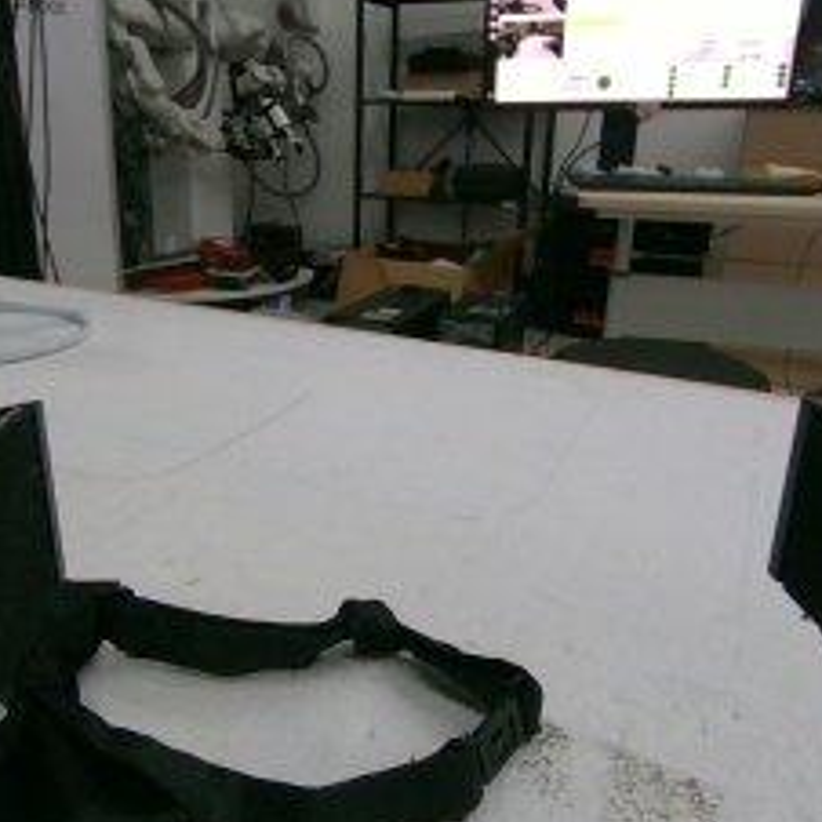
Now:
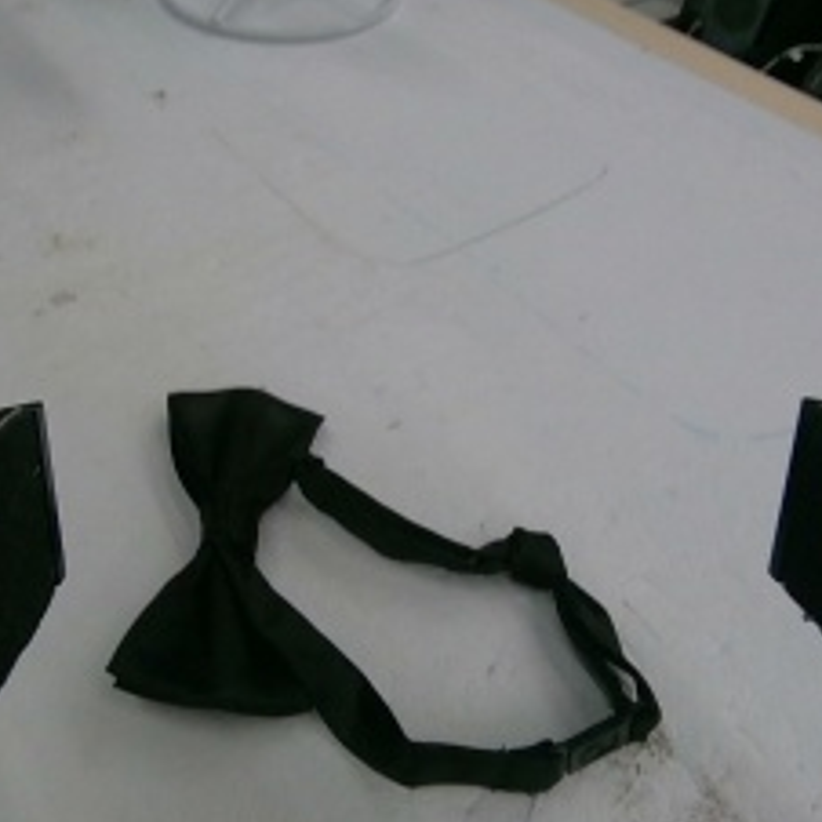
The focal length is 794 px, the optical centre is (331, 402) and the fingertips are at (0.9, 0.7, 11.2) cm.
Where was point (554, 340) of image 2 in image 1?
[316, 491]
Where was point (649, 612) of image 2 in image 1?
[491, 645]
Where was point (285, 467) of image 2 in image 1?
[90, 613]
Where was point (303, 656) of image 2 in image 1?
[165, 770]
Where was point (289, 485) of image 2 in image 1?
[99, 644]
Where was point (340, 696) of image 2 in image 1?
[220, 801]
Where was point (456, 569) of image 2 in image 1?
[299, 665]
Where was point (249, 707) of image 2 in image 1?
out of view
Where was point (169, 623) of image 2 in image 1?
out of view
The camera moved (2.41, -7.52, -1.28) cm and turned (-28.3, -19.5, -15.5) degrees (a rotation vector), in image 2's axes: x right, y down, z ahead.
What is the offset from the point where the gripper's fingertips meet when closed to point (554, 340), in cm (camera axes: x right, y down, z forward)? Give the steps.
Match in image 1: (316, 491)
Lens distortion: small
With the camera's turn undone = (316, 491) rotated by (28.3, 19.5, 15.5) degrees = (639, 110)
Disparity in y = 110 − 340 = -230 px
Pixels from centre = 110 − 402 = -292 px
Depth = (focal length × move down − pixels from centre × move ahead) ÷ disparity = (794 × (-7.52) − (-292) × (-1.28)) ÷ (-230) = (-5970.88 − 373.76) ÷ (-230) = -6344.64 ÷ (-230) = 27.6 cm
Right of the camera = (x − centre x) × depth ÷ focal length = (554 − 331) × 27.6 ÷ 794 = 7.8 cm
Down from the camera = (y − centre y) × depth ÷ focal length = (340 − 402) × 27.6 ÷ 794 = -2.2 cm
From the fingertips = (right, down, depth) − fingertips = (7.8, -2.2, 27.6) − (0.9, 0.7, 11.2) = (6.9, -2.9, 16.4) cm
Between the fingers? no
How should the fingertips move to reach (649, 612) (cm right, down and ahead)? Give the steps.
Match in image 1: (491, 645)
Lens distortion: small
With the camera's turn undone = (491, 645) rotated by (28.3, 19.5, 15.5) degrees = (768, 327)
Disparity in y = 327 − 612 = -285 px
Pixels from centre = 327 − 402 = -75 px
Depth = (focal length × move down − pixels from centre × move ahead) ÷ disparity = (794 × (-7.52) − (-75) × (-1.28)) ÷ (-285) = (-5970.88 − 96) ÷ (-285) = -6066.88 ÷ (-285) = 21.3 cm
Right of the camera = (x − centre x) × depth ÷ focal length = (649 − 331) × 21.3 ÷ 794 = 8.5 cm
Down from the camera = (y − centre y) × depth ÷ focal length = (612 − 402) × 21.3 ÷ 794 = 5.6 cm
From the fingertips = (right, down, depth) − fingertips = (8.5, 5.6, 21.3) − (0.9, 0.7, 11.2) = (7.6, 4.9, 10.1) cm
Between the fingers? no
